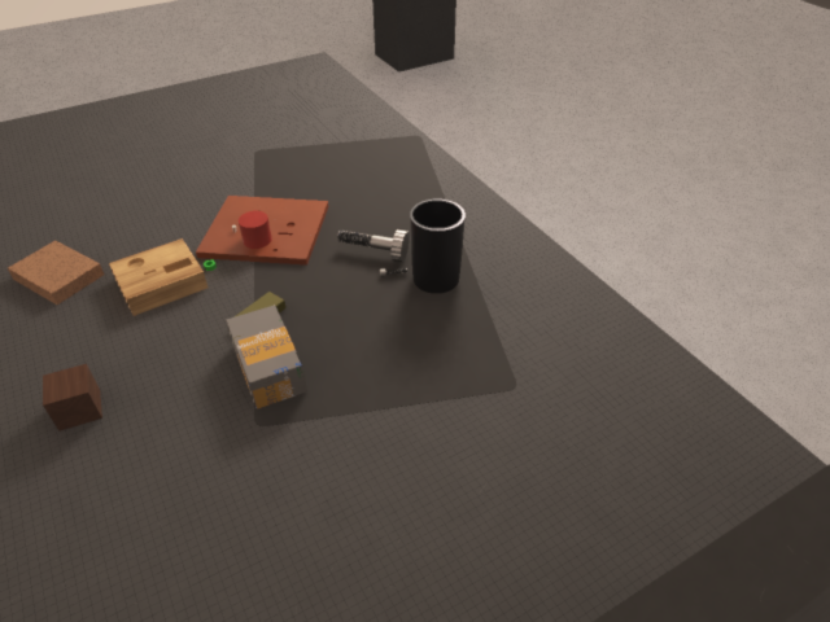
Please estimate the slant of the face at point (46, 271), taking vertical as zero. 90 deg
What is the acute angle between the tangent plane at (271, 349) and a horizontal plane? 0 deg
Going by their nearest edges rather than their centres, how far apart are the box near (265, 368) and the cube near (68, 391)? 17.2 cm
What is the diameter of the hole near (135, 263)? 2.5 cm
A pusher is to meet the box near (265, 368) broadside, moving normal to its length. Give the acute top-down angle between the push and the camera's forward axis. 65 deg
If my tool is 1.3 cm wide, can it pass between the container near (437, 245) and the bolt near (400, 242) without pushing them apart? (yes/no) Yes
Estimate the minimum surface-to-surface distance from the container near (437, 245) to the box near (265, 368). 20.9 cm
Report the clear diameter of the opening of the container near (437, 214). 7.0 cm
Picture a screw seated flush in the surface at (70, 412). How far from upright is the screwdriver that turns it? 90 deg
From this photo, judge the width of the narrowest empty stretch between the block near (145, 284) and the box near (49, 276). 2.3 cm
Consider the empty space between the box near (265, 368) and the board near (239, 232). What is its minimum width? 14.7 cm
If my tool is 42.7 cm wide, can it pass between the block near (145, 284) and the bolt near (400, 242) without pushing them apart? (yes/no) No
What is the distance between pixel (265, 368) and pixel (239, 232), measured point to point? 34.8 cm
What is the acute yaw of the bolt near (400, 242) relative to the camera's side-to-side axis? 16 deg
